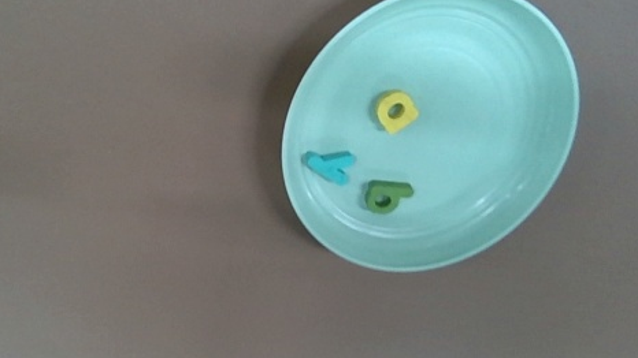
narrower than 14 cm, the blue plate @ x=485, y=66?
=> No.
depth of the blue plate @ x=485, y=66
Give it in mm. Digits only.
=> 345
